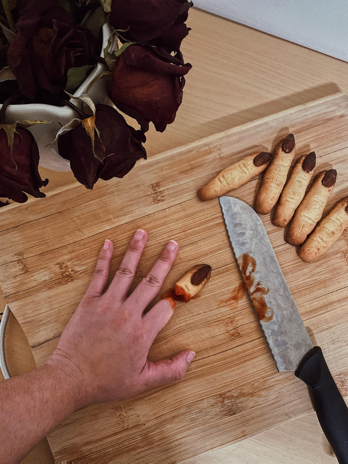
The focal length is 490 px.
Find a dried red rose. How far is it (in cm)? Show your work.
Pixel: (103, 147)
Edges: (65, 158), (143, 133)
Size in the image = sqrt((143 - 65)^2 + (158 - 133)^2) = 82 px
Actual size: about 6.2 cm
Depth = focal length * actual size / size in the image = 490 * 6.2 / 82 = 37.0 cm
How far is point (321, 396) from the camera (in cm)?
53.2
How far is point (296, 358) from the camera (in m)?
0.542
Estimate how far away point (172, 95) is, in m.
0.369
